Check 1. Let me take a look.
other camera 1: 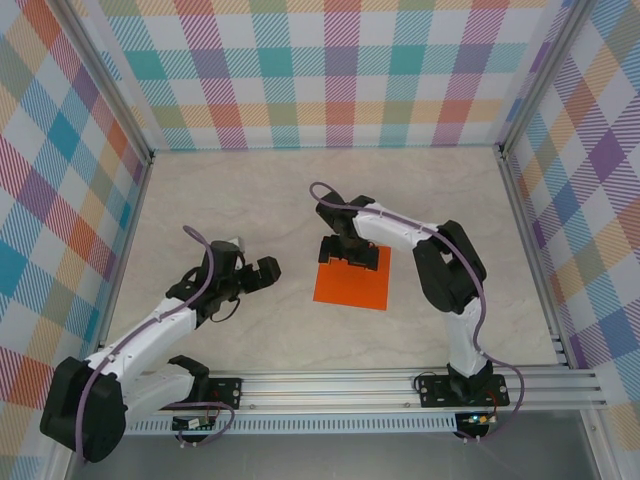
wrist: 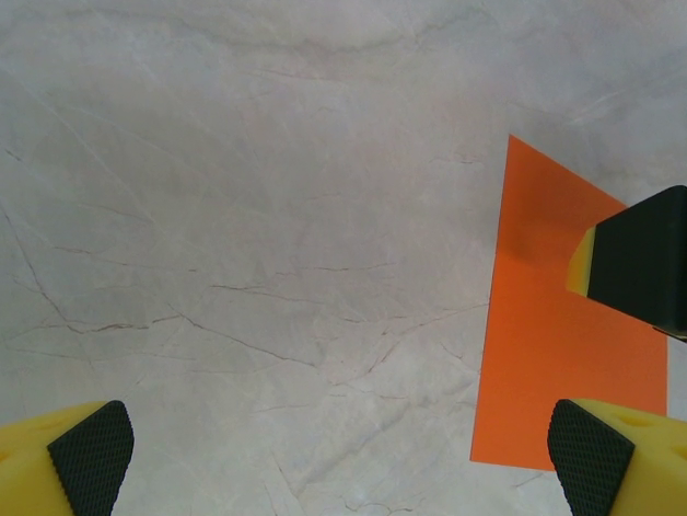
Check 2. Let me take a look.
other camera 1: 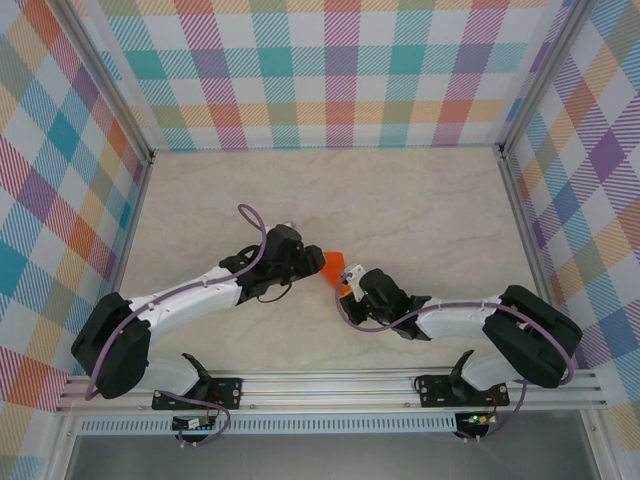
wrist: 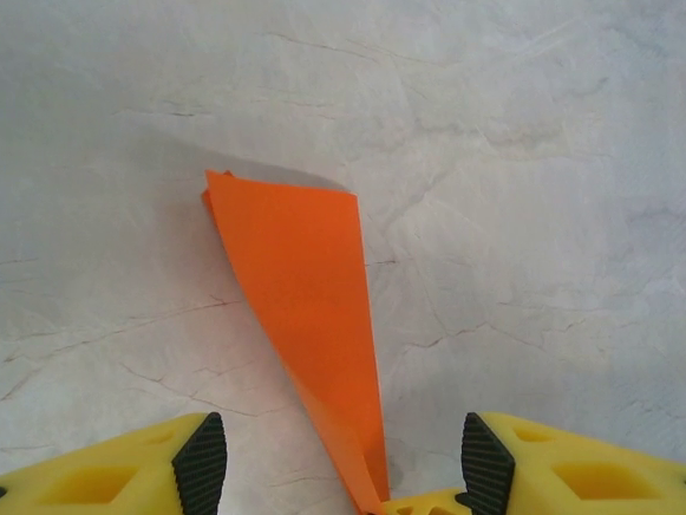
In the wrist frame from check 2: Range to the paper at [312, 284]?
Around 8.6 inches
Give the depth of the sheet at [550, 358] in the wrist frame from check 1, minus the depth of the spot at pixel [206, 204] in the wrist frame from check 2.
2.6 inches
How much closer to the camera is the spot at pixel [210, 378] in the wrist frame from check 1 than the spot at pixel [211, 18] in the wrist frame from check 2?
1.6 inches
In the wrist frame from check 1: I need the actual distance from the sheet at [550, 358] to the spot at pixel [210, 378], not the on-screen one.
Around 7.9 inches
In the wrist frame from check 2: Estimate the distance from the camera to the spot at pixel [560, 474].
Around 2.7 inches
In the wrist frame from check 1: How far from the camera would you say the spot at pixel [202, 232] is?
Around 6.6 inches
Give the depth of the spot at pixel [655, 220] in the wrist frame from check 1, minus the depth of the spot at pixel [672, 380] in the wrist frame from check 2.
-9.9 inches
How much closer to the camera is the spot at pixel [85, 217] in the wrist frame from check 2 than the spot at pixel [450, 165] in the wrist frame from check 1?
2.7 inches
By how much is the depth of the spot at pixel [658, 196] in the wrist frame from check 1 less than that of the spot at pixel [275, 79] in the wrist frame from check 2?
1.3 inches
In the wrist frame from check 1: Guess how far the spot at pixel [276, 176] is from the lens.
Around 7.3 inches
